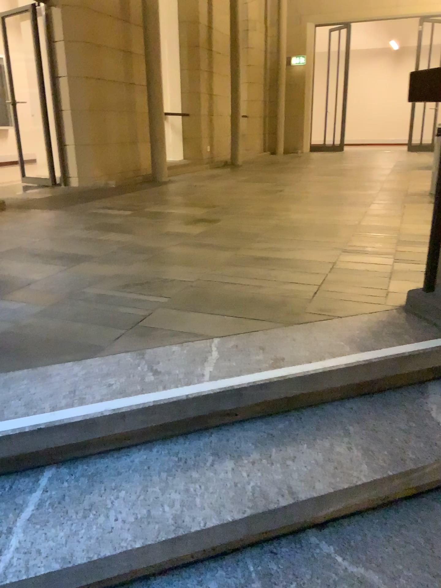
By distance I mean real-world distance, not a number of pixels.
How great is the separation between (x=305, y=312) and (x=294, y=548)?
37.5 inches

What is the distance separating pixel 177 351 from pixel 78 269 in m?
1.21

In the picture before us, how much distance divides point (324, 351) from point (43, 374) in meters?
0.93

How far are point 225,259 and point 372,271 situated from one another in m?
0.81

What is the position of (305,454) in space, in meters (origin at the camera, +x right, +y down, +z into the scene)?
(0.24, 0.48, 1.39)

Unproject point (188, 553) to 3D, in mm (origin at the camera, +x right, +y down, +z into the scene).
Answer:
(-77, 655, 1205)

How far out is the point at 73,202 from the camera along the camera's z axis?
4.95 m

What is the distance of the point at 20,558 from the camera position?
1075 millimetres

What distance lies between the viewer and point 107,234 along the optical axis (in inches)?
137

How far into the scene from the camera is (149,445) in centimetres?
143

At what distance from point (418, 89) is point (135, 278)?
4.99 ft

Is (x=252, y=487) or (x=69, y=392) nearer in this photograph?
(x=252, y=487)

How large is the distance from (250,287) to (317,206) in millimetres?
2407

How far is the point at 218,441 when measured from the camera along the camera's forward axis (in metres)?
1.45

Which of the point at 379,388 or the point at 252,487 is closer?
the point at 252,487

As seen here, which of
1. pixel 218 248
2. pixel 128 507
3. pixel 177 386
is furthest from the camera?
pixel 218 248

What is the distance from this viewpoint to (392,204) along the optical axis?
14.7ft

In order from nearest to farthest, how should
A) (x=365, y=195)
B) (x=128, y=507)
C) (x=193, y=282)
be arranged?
(x=128, y=507)
(x=193, y=282)
(x=365, y=195)

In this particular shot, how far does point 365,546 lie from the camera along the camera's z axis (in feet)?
4.18

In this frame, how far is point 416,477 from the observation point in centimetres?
136

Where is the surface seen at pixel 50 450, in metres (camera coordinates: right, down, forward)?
(-0.46, 0.45, 1.35)

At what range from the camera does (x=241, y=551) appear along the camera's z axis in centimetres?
127

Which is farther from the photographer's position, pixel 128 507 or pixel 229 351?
pixel 229 351
